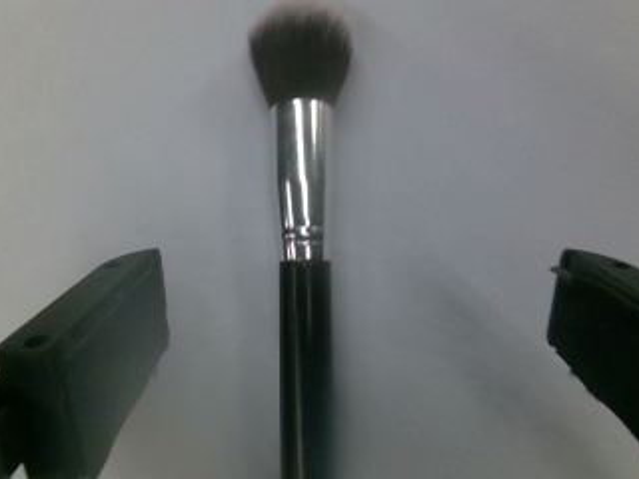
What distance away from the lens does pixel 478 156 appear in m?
0.15

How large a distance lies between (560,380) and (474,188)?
0.07 m

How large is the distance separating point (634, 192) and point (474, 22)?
0.08 m

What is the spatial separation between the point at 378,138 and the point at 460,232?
0.140 ft

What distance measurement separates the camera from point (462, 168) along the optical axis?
14.7 centimetres

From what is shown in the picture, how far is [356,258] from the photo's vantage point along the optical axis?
0.15 m

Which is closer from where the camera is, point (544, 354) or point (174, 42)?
point (544, 354)

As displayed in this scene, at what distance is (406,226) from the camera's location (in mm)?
148

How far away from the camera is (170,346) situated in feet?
0.50

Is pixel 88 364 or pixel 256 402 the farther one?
pixel 256 402

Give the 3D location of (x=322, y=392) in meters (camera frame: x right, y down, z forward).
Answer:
(0.001, 0.046, 0.131)

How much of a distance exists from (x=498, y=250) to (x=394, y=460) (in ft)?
0.25

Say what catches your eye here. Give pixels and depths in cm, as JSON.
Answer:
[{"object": "brush", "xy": [302, 240], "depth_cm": 13.5}]

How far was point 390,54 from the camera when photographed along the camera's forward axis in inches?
6.06

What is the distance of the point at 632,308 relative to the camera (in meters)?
0.07

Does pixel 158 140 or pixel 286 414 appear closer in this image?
pixel 286 414

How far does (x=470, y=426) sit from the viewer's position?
0.14 m

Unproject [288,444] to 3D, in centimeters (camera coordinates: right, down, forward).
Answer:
(-0.9, 6.1, 13.0)
